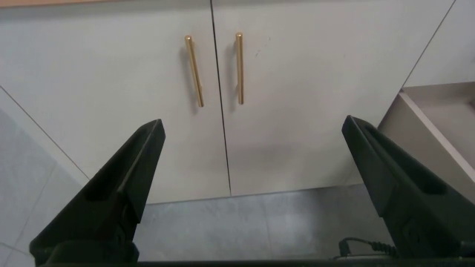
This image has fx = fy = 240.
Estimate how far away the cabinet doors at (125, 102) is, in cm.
44.3
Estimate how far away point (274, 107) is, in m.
0.502
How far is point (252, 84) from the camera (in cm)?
44.8
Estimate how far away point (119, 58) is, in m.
0.380
